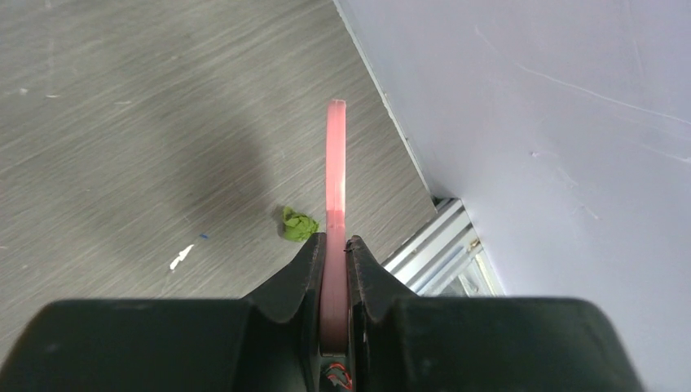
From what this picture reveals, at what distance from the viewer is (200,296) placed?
0.343m

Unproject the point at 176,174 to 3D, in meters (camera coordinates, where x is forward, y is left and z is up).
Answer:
(0.325, 0.153, 0.024)

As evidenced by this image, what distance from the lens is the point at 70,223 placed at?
0.953 ft

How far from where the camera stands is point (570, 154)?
31.8cm

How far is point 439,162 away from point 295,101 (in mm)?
215

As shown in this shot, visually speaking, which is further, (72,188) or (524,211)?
(524,211)

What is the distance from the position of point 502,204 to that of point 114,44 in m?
0.437

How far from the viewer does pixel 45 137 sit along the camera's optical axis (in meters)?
0.279

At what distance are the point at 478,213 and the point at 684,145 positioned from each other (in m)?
0.248

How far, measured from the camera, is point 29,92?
0.272 metres

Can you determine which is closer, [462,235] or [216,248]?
[216,248]

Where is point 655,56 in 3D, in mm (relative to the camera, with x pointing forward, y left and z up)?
(230, -208, 95)

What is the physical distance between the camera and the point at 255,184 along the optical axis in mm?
360

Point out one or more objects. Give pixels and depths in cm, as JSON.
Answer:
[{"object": "green scrap", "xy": [298, 225], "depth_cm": 35.7}, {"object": "pink brush", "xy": [334, 156], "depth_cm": 16.4}]

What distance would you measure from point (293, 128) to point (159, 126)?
0.127m

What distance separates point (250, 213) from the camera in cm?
35.9

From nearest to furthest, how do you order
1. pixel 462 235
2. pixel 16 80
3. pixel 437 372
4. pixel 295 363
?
pixel 437 372
pixel 295 363
pixel 16 80
pixel 462 235

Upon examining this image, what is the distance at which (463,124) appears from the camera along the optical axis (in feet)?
1.301
